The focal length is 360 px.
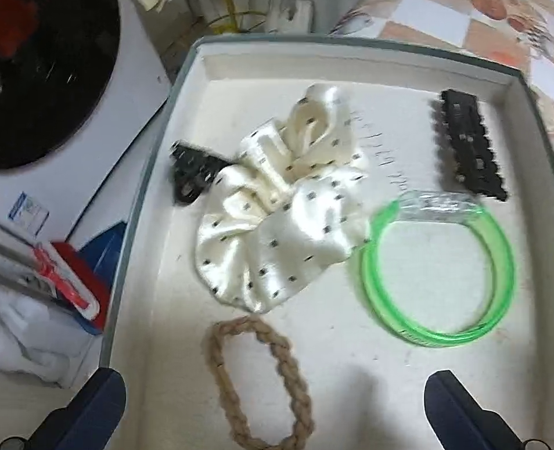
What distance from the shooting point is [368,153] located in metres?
0.193

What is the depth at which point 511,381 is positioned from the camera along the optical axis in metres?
0.135

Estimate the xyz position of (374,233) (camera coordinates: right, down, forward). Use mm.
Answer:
(47, 4, 167)

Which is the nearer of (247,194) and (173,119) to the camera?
(247,194)

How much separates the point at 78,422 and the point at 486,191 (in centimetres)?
18.8

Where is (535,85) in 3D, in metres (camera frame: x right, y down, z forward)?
(0.210, -0.122, 0.222)

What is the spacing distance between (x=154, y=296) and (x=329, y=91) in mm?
127

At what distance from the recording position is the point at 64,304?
0.642 metres

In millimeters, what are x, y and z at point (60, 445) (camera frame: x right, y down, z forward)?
(-49, 48, 59)

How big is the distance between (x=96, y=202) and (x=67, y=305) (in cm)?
33.0

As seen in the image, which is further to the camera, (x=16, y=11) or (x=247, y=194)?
(x=16, y=11)

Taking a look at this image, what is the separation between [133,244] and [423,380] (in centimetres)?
14.4

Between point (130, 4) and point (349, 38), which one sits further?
point (130, 4)

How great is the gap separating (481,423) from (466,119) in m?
0.174

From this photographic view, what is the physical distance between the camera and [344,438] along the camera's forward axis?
0.436ft

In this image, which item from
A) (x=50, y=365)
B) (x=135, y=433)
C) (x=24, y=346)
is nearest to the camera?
(x=135, y=433)

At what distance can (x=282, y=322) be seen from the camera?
0.158 metres

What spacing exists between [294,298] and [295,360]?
0.029m

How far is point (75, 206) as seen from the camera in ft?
2.657

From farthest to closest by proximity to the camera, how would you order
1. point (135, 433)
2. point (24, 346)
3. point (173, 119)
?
point (24, 346)
point (173, 119)
point (135, 433)

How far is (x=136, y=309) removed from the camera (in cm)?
15.3

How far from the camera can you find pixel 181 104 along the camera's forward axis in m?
0.192

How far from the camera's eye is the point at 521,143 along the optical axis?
0.596ft
